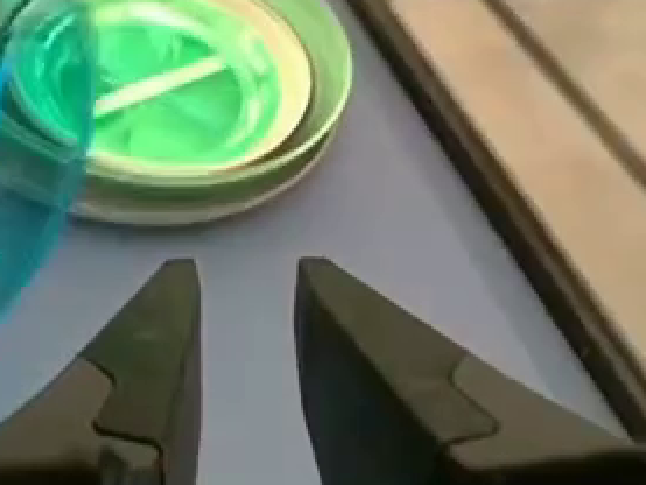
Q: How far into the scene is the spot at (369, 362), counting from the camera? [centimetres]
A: About 7.8 cm
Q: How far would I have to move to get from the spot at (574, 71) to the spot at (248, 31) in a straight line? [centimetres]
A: About 204.6 cm
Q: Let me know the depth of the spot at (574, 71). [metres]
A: About 2.365 m
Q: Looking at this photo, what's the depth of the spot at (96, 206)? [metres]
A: About 0.401 m
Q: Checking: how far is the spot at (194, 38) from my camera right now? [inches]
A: About 19.3 in
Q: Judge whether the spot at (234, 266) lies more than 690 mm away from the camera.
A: No
